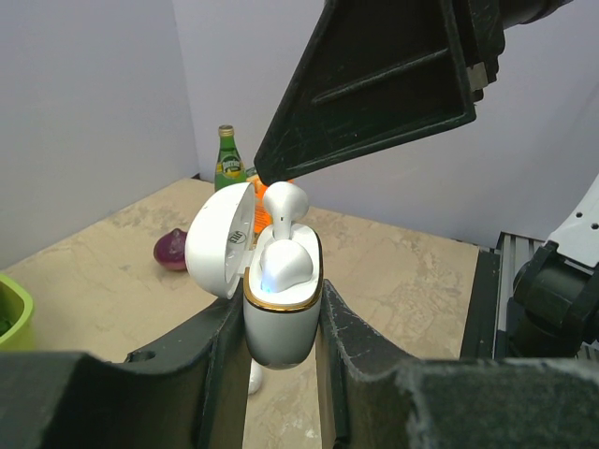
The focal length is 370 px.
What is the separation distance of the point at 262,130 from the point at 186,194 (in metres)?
0.23

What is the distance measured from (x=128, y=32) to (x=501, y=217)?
0.79 meters

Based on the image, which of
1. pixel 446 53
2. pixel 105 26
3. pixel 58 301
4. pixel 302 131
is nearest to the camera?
pixel 446 53

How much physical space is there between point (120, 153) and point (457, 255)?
68.8 centimetres

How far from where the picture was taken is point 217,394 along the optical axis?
74mm

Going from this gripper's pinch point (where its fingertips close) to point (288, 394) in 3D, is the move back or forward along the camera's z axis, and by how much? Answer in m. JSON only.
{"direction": "forward", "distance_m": 0.257}

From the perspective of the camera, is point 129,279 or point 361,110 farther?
point 129,279

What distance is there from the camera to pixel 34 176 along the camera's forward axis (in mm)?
615

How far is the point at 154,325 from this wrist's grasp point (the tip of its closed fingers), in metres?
0.41

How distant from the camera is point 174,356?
71 mm

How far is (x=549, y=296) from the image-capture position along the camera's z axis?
14.24 inches

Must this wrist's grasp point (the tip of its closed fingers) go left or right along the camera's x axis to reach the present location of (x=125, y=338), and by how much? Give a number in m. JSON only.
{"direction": "left", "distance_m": 0.227}

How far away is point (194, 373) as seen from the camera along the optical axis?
0.06 m

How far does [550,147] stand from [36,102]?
33.08 inches

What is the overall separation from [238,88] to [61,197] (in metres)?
0.42

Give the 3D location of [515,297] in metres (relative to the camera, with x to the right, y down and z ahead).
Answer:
(0.228, 0.077, 0.392)

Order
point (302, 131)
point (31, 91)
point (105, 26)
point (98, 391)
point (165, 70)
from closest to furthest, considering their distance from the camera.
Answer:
1. point (98, 391)
2. point (302, 131)
3. point (31, 91)
4. point (105, 26)
5. point (165, 70)

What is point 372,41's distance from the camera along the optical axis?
122 mm

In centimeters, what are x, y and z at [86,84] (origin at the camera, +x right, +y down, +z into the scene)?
(-39.9, -26.0, 65.7)

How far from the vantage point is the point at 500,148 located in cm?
61.4

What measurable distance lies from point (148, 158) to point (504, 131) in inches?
28.14

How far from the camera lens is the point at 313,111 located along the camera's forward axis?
5.28 inches

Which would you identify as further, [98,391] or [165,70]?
[165,70]

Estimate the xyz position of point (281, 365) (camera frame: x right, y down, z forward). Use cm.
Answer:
(-0.7, 3.9, 10.4)

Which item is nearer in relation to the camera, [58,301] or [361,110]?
[361,110]

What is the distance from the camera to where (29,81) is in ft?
1.89

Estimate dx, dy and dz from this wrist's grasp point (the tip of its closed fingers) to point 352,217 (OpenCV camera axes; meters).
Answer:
(0.104, -0.045, 0.600)
